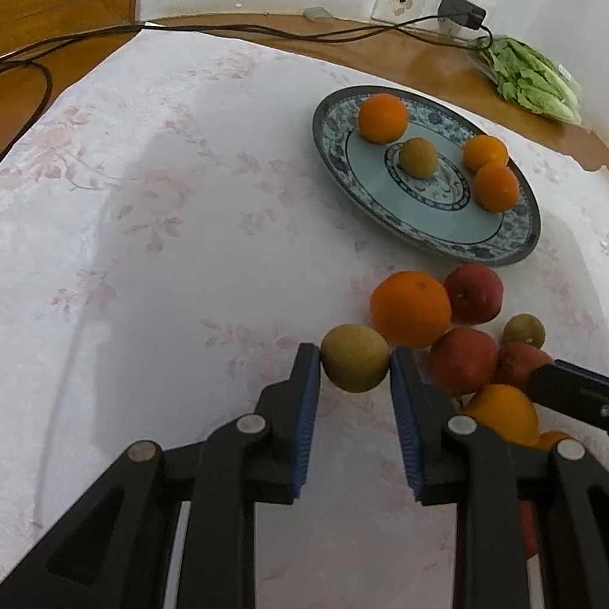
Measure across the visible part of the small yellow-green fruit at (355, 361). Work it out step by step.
Real span ~ 2.4 cm
Edges: (355, 324), (355, 393)
Span in the image = 393 - 324 = 69 px
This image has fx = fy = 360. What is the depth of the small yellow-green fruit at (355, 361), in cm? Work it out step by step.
Depth = focal length * real span / span in the image = 360 * 2.4 / 69 = 12.5 cm
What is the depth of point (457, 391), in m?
0.142
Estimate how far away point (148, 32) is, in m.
0.270
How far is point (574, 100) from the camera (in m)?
0.453
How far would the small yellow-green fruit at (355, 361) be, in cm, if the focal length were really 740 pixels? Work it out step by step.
Depth = focal length * real span / span in the image = 740 * 2.4 / 69 = 25.7 cm
